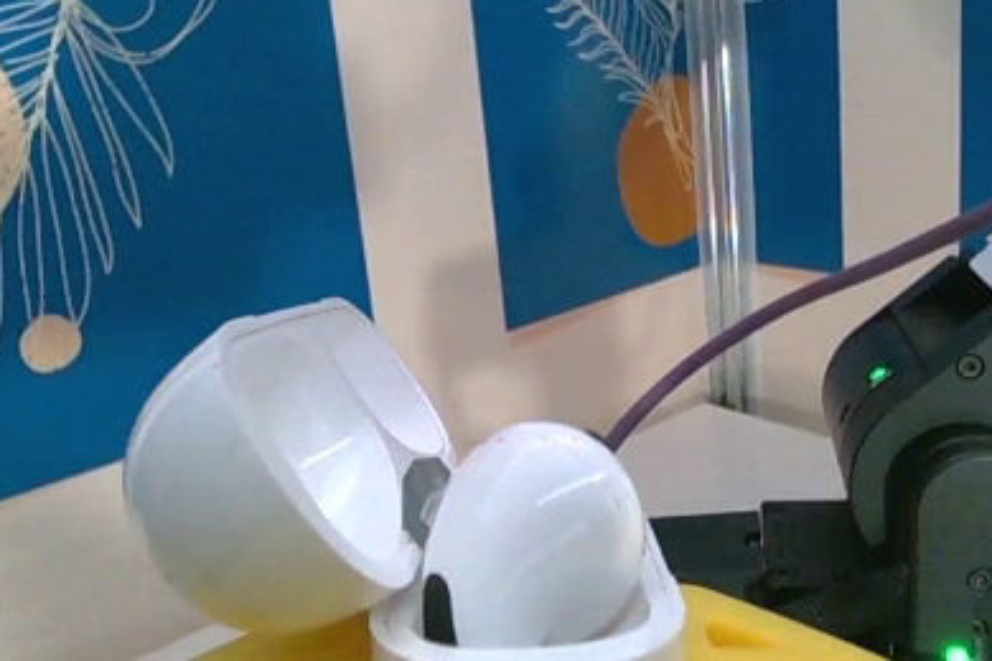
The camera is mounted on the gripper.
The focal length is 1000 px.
If this image were split down the middle into two tiles, which tile would hold the lid, left or right?
left

For a narrow frame that holds only half the photo, left or right, which half should go in so the lid is included?
left

